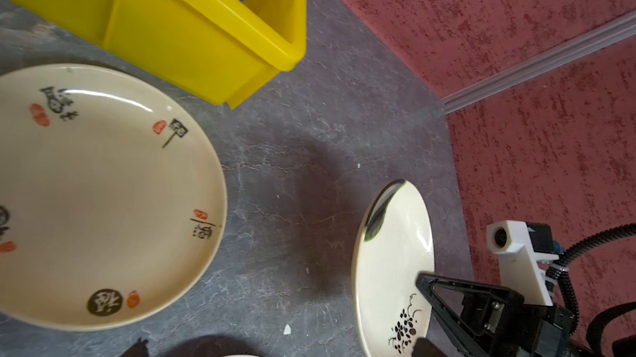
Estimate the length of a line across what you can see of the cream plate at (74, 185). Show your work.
Real span: about 14.4 cm
Opposite edges: (72, 64), (72, 329)
Apparent span = 329 - 64 = 265 px
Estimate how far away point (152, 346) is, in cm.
17.9
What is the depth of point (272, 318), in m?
0.244
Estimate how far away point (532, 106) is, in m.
0.658
